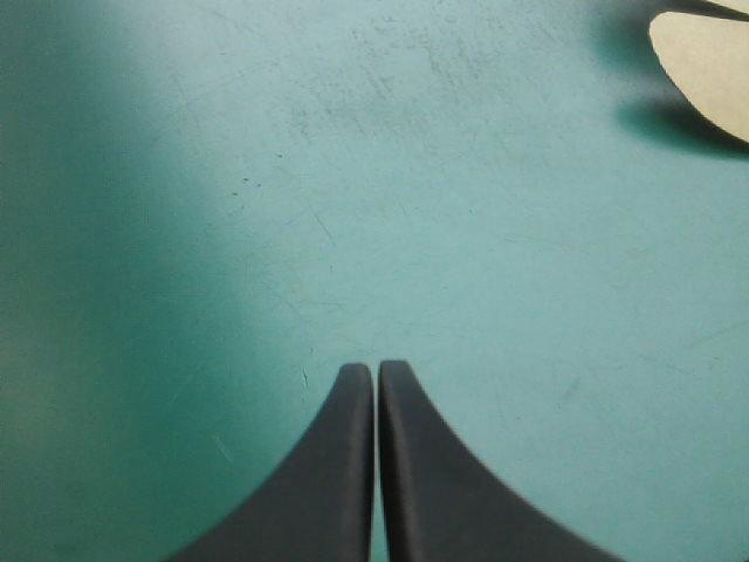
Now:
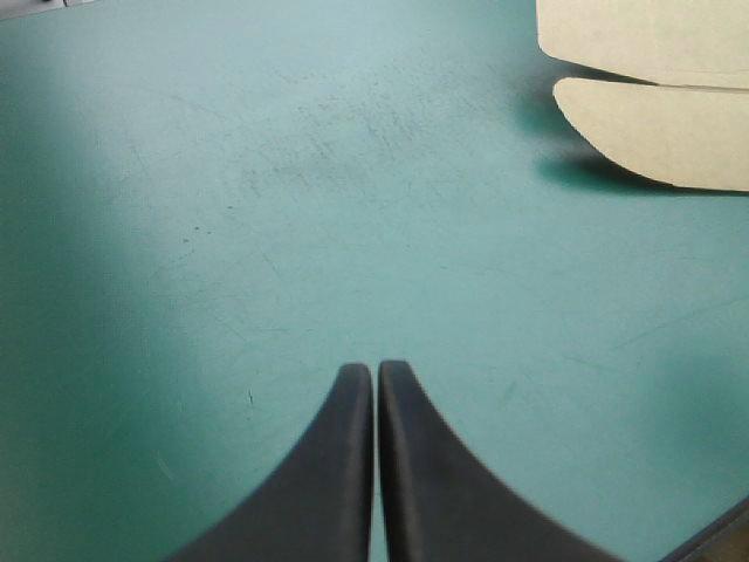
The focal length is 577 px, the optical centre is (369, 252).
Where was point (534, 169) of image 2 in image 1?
[615, 121]
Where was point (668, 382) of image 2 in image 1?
[744, 388]
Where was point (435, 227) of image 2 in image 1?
[501, 191]
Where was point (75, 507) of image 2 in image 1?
[138, 482]
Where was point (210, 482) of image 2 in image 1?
[267, 466]
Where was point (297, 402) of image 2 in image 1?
hidden
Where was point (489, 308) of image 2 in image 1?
[556, 291]
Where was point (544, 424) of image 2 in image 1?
[608, 427]
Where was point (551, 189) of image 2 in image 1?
[634, 147]
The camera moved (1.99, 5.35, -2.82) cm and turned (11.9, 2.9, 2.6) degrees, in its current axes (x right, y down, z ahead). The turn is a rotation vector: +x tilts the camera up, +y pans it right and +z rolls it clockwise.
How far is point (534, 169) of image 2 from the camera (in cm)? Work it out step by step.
Match in image 1: (615, 121)
Lens distortion: small
Without the rotation = (615, 121) rotated by (-11.9, -2.9, -2.6) degrees = (572, 235)
Shift in y = 235 - 169 = 66 px
Pixels from centre = 235 - 252 = -17 px
Depth = (focal length · move down - pixels from centre · move ahead) / shift = (577 · 5.35 - (-17) · (-2.82)) / 66 = (3086.95 - 47.94) / 66 = 3039.01 / 66 = 46.0 cm
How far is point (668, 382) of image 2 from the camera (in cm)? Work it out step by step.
Match in image 1: (744, 388)
Lens distortion: small
Without the rotation = (744, 388) rotated by (-11.9, -2.9, -2.6) degrees = (737, 498)
Shift in y = 498 - 382 = 116 px
Pixels from centre = 498 - 252 = 246 px
Depth = (focal length · move down - pixels from centre · move ahead) / shift = (577 · 5.35 - 246 · (-2.82)) / 116 = (3086.95 - (-693.72)) / 116 = 3780.67 / 116 = 32.6 cm
